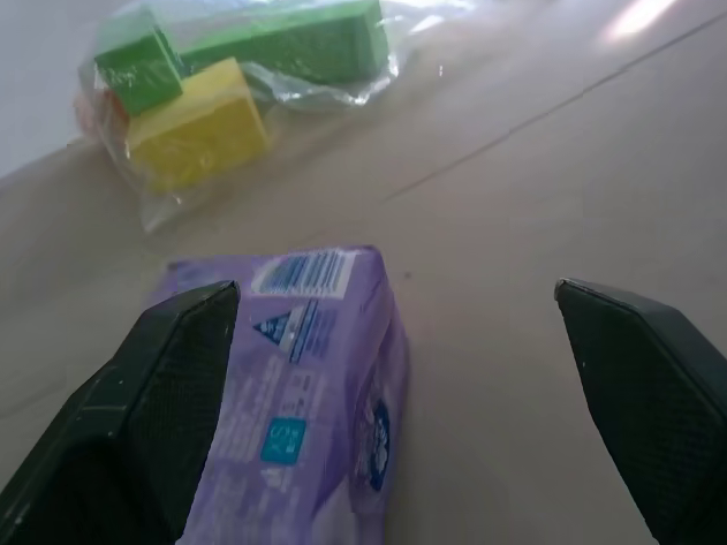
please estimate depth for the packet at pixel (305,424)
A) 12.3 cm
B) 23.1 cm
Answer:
A)
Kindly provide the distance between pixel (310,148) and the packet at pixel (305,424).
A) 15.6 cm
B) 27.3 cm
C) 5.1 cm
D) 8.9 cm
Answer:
B)
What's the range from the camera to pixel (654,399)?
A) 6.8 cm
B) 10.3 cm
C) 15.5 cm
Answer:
A)
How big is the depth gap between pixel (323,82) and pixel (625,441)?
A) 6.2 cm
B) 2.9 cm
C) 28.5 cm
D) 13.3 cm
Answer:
C)
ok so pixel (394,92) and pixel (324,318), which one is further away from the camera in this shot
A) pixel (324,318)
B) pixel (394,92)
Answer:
B)
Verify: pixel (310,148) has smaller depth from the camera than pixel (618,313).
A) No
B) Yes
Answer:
A)
